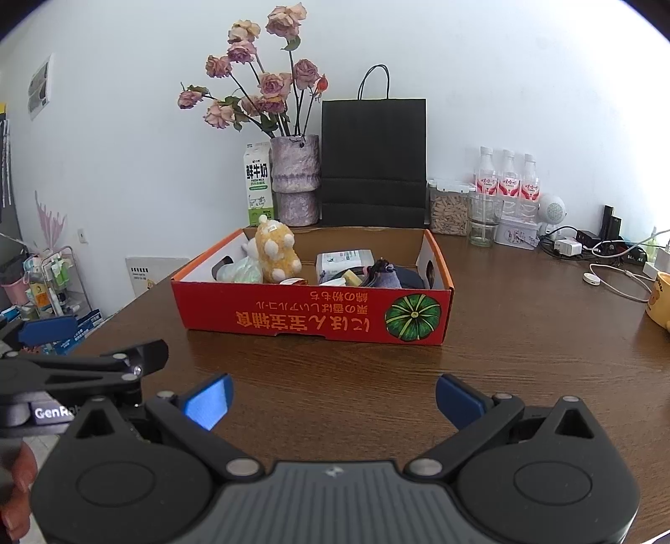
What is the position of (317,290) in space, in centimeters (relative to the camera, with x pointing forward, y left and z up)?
(32.1, 1.9, 1.2)

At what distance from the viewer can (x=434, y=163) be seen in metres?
0.735

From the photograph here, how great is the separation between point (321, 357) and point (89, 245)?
1611 mm

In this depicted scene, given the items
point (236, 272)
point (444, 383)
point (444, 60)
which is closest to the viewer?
point (444, 383)

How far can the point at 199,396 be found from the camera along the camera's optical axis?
98 millimetres

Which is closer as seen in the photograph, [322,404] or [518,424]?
[518,424]

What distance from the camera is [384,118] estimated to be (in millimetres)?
625

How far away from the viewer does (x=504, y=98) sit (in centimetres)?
59.1

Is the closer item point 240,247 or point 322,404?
point 322,404

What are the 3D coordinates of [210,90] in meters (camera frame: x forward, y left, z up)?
(0.767, 0.399, 0.678)

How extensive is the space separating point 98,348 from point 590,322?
72.4cm

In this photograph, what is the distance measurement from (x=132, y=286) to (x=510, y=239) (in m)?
1.520

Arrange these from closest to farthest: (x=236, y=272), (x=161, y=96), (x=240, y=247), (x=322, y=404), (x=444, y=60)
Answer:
(x=322, y=404) < (x=236, y=272) < (x=240, y=247) < (x=444, y=60) < (x=161, y=96)

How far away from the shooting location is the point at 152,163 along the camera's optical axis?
0.941 meters

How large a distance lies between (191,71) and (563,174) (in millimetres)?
1182

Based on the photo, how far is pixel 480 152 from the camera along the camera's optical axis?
0.662 metres

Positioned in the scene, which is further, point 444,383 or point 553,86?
point 553,86

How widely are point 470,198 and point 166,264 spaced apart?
112.7 cm

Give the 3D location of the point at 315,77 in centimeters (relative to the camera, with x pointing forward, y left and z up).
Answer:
(55.8, 4.4, 49.8)

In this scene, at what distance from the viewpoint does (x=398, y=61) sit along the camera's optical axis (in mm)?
622

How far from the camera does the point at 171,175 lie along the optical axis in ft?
3.108

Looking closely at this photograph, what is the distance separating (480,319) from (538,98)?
682 mm

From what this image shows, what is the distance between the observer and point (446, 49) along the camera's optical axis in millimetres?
570
